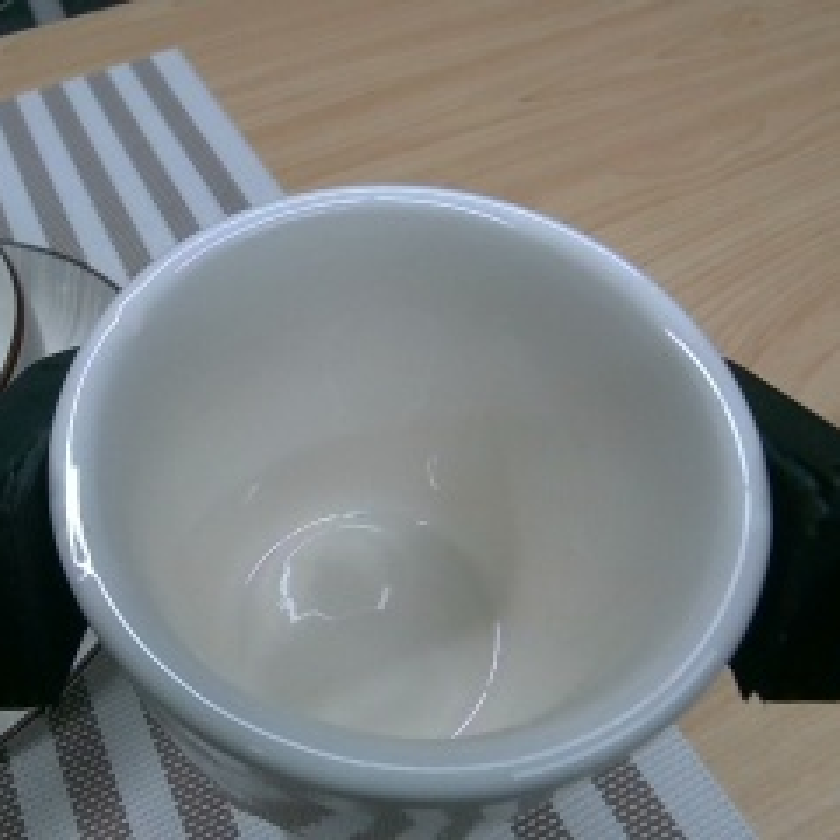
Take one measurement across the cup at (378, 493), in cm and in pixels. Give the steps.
Real span ≈ 7.2 cm
Edges: (54, 493), (768, 493)
Span in the image = 768 - 54 = 714 px
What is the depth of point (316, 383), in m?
0.107
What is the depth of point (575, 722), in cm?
6.4
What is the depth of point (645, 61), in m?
0.355
